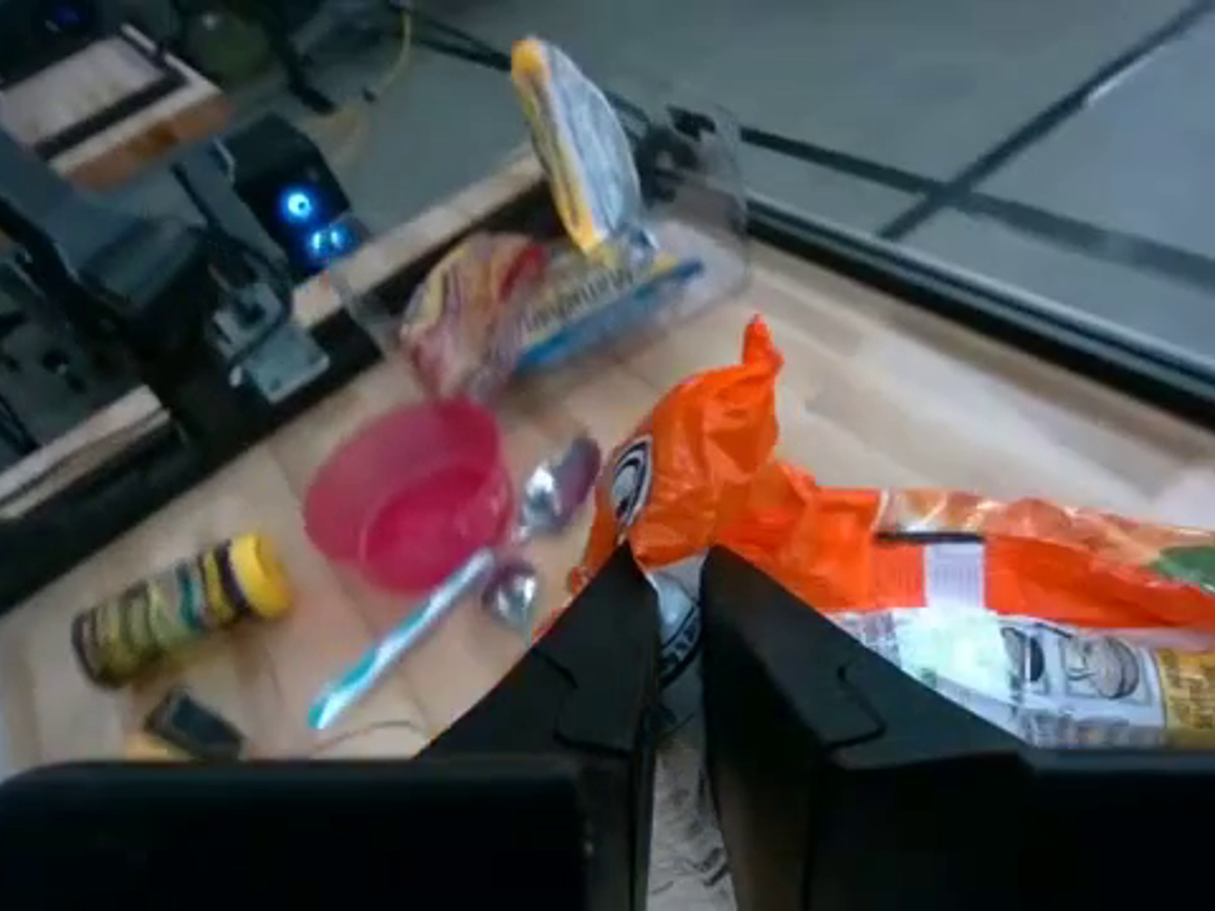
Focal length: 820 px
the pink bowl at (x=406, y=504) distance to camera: 48 cm
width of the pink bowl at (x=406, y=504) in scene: 12 cm
